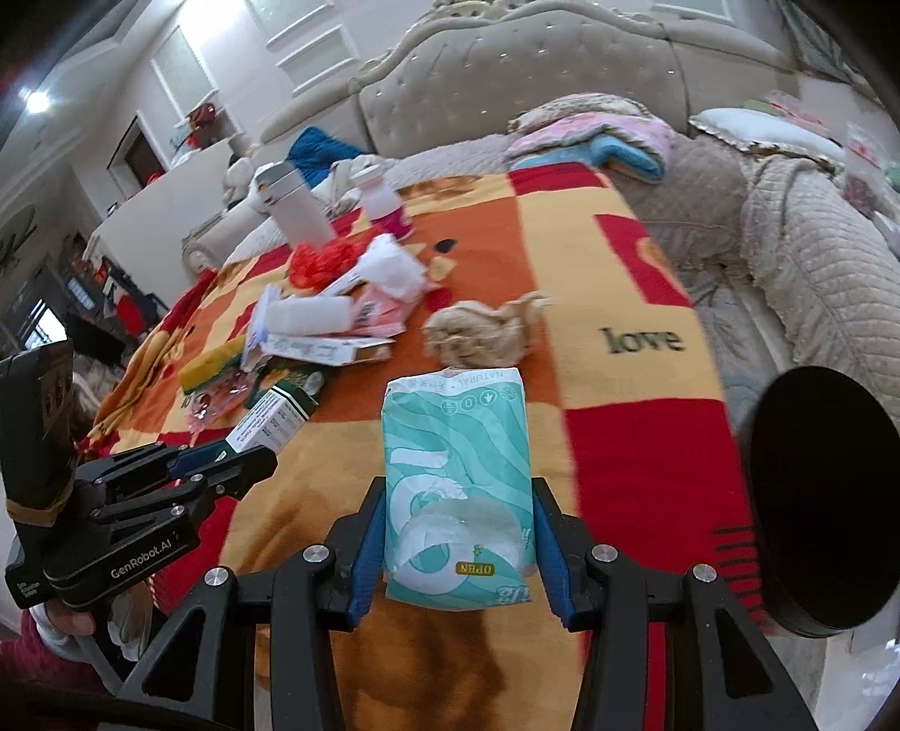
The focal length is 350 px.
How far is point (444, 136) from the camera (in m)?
1.219
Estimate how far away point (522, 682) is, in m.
0.114
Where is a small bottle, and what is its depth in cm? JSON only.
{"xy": [382, 206], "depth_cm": 37.7}
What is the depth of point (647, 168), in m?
0.649
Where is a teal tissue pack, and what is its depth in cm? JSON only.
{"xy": [457, 463], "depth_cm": 10.9}
